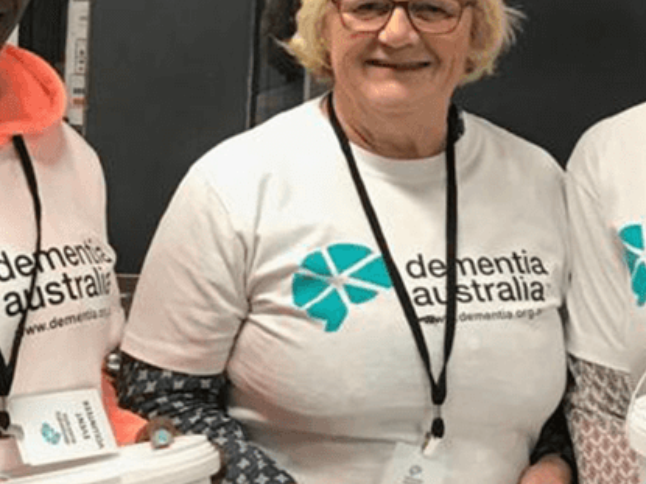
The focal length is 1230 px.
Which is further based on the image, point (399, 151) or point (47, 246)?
point (399, 151)

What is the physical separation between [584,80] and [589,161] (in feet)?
1.41

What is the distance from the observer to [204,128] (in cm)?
227

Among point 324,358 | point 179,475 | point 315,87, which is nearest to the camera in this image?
point 179,475

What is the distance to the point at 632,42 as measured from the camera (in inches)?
77.8

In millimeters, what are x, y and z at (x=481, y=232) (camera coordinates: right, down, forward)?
(202, -12, 1551)

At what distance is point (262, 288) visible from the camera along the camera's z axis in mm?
1508

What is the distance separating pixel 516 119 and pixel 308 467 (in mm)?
818

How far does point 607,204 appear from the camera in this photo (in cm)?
157

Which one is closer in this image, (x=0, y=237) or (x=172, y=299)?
(x=0, y=237)

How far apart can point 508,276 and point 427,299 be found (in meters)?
0.12

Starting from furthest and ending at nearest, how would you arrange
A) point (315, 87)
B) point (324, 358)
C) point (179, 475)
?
1. point (315, 87)
2. point (324, 358)
3. point (179, 475)

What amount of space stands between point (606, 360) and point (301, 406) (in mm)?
389

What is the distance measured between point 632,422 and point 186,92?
1.21m

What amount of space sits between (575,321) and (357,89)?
41 cm

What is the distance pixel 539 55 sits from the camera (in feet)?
6.68

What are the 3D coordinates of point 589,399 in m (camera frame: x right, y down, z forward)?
(0.34, 0.20, 1.56)

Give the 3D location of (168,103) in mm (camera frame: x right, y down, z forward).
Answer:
(-288, -260, 2304)

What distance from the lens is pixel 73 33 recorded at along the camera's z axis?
302 cm

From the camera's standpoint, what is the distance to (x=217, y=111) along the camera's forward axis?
225 cm

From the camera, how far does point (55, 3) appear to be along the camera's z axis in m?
3.01

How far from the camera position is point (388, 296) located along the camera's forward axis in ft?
4.86
